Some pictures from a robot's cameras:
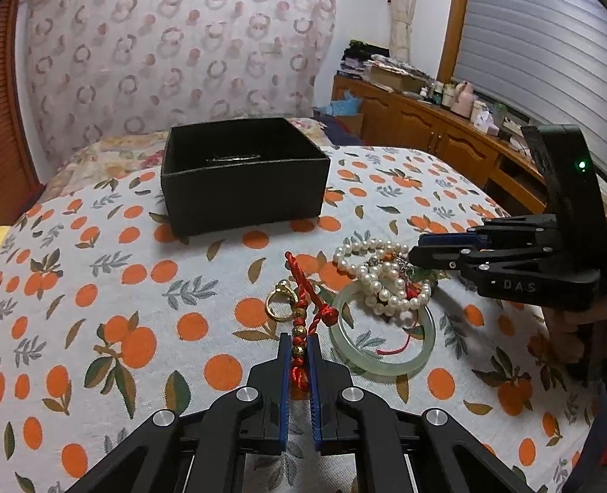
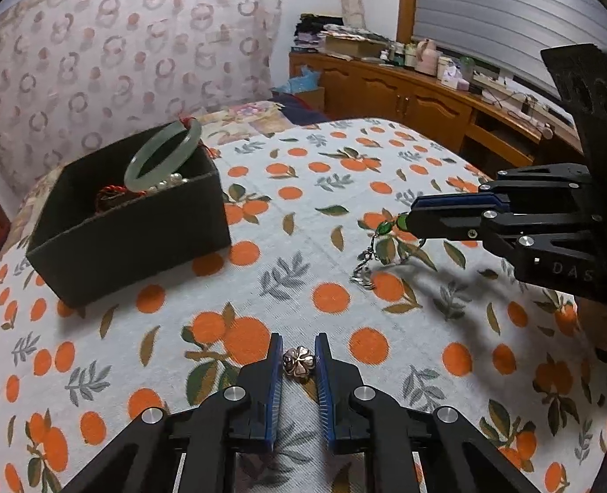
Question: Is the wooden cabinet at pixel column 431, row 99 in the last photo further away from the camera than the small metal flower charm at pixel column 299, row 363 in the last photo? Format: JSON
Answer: {"answer": true}

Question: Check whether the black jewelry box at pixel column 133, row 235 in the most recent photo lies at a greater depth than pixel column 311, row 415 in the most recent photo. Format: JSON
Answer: {"answer": true}

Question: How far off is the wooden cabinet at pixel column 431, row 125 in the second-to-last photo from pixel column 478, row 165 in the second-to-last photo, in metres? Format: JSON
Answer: {"answer_m": 0.38}

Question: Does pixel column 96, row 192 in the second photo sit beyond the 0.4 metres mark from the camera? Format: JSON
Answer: {"answer": false}

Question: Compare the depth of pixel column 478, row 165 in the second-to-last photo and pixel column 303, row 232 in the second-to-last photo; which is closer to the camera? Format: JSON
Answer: {"answer": "pixel column 303, row 232 in the second-to-last photo"}

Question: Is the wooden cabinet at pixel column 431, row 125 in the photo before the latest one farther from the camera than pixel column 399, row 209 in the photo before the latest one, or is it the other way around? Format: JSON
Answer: {"answer": "wooden cabinet at pixel column 431, row 125 in the photo before the latest one"}

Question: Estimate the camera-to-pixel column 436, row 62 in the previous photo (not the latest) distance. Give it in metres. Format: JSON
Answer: {"answer_m": 1.50}

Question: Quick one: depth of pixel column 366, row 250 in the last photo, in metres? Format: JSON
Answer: {"answer_m": 0.18}

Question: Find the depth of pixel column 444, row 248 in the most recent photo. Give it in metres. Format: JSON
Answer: {"answer_m": 0.18}

